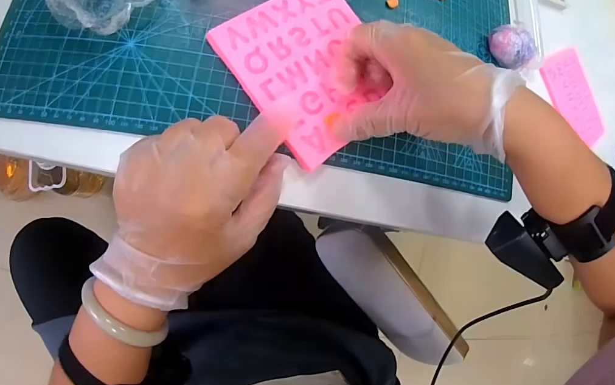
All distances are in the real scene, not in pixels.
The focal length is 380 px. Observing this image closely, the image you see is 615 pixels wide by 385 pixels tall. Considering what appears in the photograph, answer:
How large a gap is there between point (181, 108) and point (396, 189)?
163 millimetres

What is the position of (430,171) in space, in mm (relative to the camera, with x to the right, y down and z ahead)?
(96, -17, 282)

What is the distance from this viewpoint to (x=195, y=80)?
0.230 metres

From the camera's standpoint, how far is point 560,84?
1.152 feet

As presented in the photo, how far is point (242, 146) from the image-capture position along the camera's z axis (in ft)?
0.643

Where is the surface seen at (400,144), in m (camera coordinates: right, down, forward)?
(0.070, -0.036, 0.275)

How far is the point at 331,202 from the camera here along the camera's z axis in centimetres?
25.4

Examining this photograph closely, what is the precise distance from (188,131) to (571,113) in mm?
414

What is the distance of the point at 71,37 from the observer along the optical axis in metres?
0.204

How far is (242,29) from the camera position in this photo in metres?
0.235

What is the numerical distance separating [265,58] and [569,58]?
379 millimetres

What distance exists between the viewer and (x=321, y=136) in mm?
244

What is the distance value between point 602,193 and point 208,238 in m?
0.232

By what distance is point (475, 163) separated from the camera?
29.9 centimetres

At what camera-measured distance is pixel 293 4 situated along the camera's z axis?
24.7 cm

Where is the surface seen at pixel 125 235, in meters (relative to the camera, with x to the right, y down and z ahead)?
(-0.108, 0.024, 0.202)
